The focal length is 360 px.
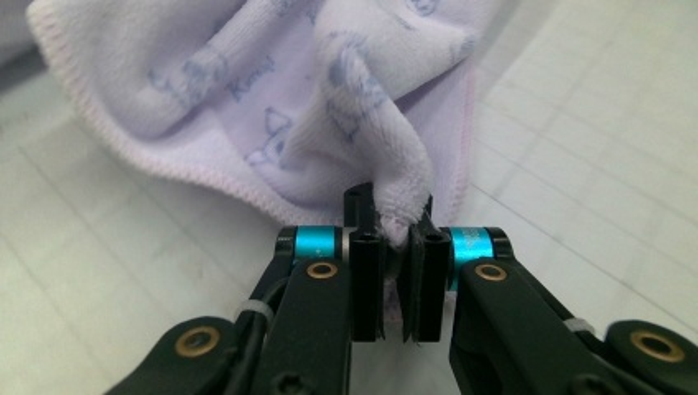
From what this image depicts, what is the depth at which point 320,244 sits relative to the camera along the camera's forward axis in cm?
8.5

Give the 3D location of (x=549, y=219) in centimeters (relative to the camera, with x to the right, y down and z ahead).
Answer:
(7.8, 0.9, 13.8)

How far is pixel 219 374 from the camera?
1.96 inches

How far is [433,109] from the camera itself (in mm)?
152

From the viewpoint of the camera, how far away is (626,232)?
0.446 ft

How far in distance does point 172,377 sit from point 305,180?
0.075 meters

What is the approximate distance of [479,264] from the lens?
7.4 centimetres

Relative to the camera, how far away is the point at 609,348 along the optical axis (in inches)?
2.19

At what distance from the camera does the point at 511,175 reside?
0.478 feet

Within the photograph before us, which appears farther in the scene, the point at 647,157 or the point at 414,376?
the point at 647,157

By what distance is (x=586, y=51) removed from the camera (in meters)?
0.193

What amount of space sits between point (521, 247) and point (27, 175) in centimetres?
18.5

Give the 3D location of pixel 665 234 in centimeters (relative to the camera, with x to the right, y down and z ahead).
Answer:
(12.2, 1.4, 13.6)

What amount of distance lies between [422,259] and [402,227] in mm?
16

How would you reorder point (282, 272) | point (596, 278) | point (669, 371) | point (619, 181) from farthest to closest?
1. point (619, 181)
2. point (596, 278)
3. point (282, 272)
4. point (669, 371)

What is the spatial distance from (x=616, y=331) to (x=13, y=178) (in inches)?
7.25

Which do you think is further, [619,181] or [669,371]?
[619,181]

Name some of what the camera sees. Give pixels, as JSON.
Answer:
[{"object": "towel", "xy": [362, 148]}]
